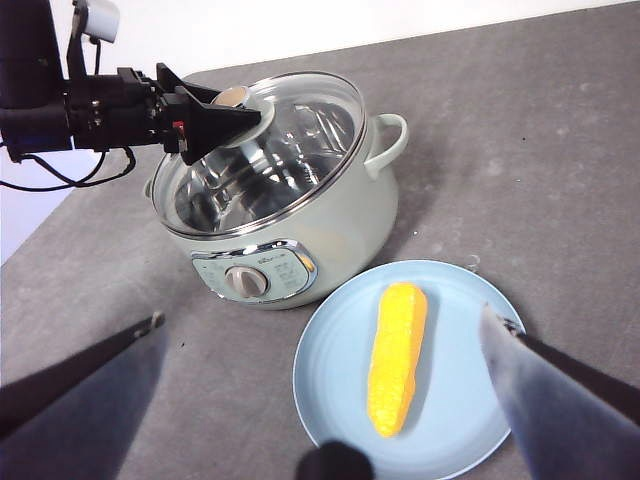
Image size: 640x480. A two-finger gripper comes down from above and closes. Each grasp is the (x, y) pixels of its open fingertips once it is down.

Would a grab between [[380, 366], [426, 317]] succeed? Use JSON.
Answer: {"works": false, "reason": "too_narrow"}

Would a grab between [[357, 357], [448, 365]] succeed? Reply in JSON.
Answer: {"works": true}

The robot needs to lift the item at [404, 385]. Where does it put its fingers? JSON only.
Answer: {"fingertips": [[368, 360], [433, 367]]}

